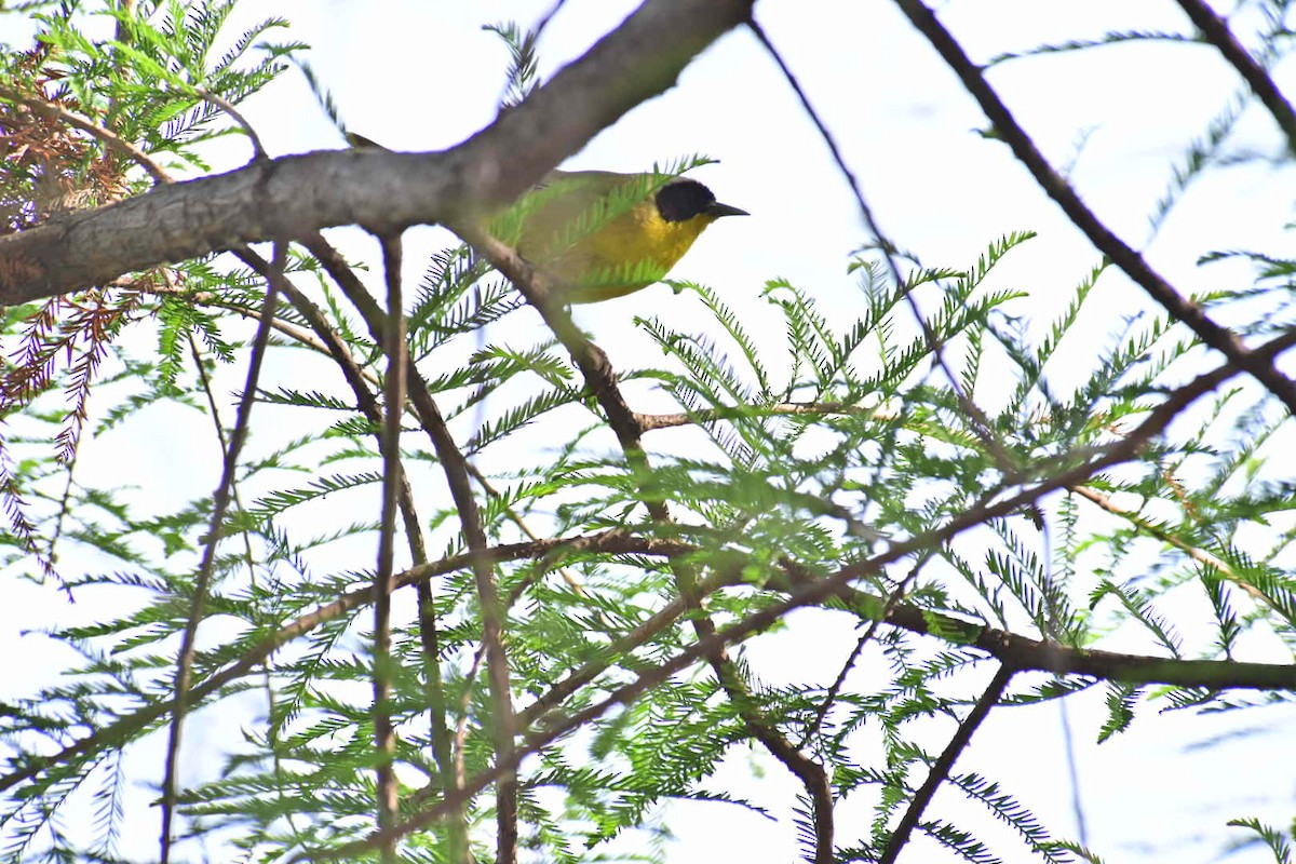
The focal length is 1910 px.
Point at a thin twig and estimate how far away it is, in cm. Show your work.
Position in the image: (894, 267)
Opposite edges: (754, 18), (1011, 476)
Size in the image = sqrt((1011 - 754)^2 + (476 - 18)^2) = 525 px
True size ≈ 16.5 cm
Distance = focal length * true size / size in the image = 1910 * 16.5 / 525 = 60.0 cm
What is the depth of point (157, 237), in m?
0.724
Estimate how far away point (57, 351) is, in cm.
89.2
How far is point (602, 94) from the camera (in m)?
0.592
